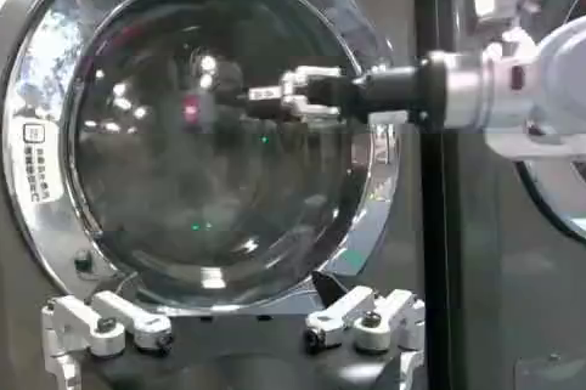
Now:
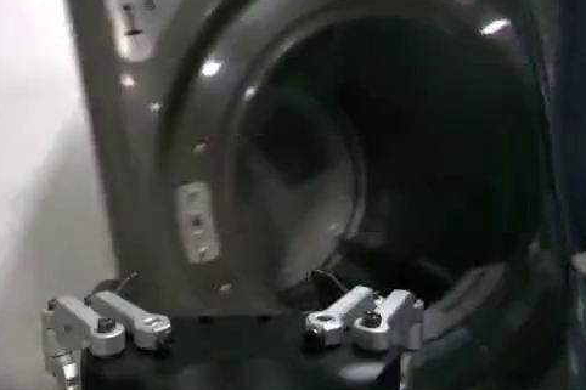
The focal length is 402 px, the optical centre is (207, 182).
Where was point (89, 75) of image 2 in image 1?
out of view
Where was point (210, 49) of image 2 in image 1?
[54, 13]
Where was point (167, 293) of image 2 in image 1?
[4, 218]
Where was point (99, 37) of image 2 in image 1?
out of view
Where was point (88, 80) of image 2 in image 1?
out of view
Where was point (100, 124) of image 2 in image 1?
out of view
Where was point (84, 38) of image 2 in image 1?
out of view
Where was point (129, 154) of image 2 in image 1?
out of view
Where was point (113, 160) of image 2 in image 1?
out of view
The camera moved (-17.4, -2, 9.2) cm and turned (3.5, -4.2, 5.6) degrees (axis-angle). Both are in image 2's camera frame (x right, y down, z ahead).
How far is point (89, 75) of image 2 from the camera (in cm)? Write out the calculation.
Same point in image 1: out of view, so can't triangulate
Depth ≈ 43.5 cm
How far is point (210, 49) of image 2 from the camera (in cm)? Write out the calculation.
Same point in image 1: (54, 13)
Lens distortion: small
Without the rotation = (54, 13) rotated by (-3.5, 4.2, -5.6) degrees = (76, 58)
Shift in x = 76 − 210 = -134 px
Pixels from centre = 76 − 207 = -131 px
Depth = (focal length × move right − pixels from centre × move ahead) / shift = (402 × (-17.4) − (-131) × 9.2) / (-134) = (-6994.8 − (-1205.2)) / (-134) = -5789.6 / (-134) = 43.2 cm
